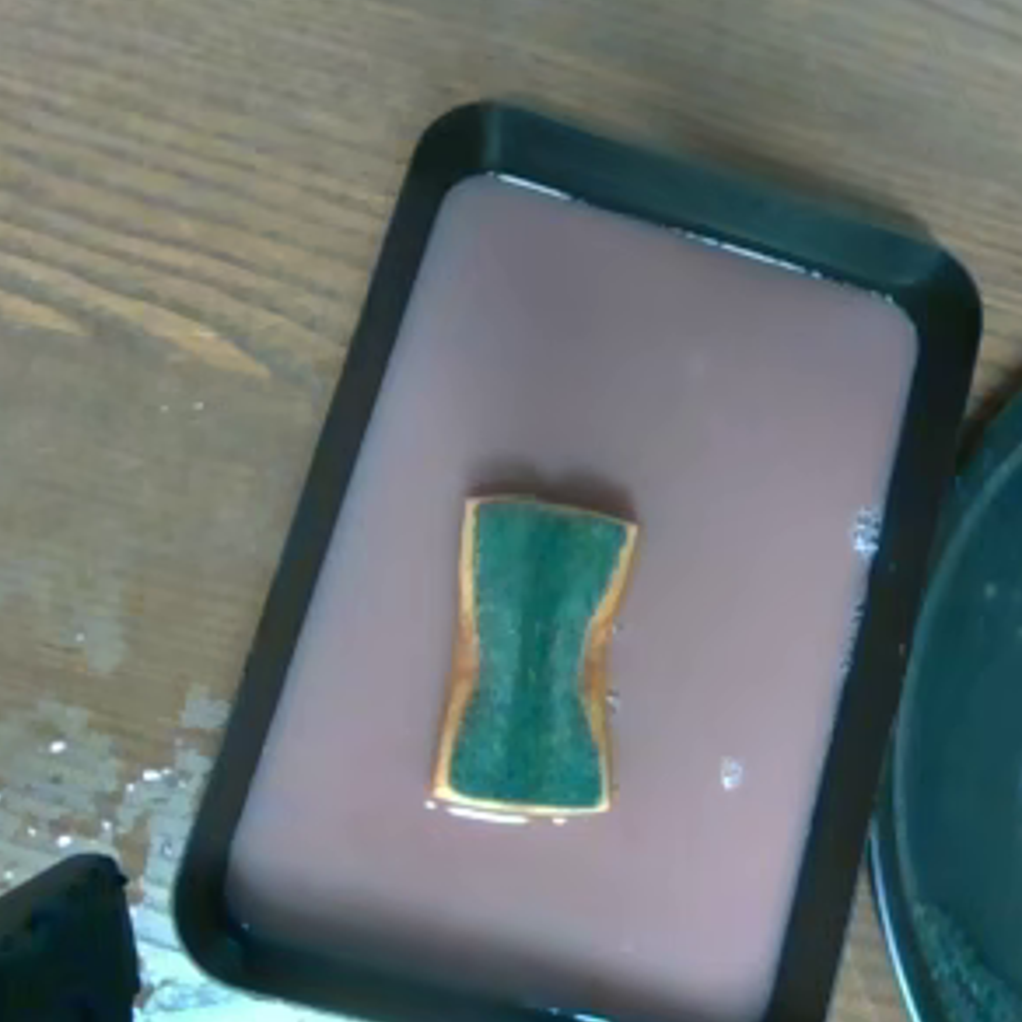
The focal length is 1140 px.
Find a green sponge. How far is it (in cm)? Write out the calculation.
Position in the image: (533, 659)
Opposite edges: (519, 812), (551, 506)
Span in pixels = √((551 − 519)² + (812 − 506)²) = 308 px
Physical span ≈ 9.4 cm
Distance = focal length × physical span / span in pixels = 1140 × 9.4 / 308 = 34.8 cm
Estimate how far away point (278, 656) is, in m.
0.349
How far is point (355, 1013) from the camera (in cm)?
32.3
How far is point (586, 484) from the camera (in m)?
0.372
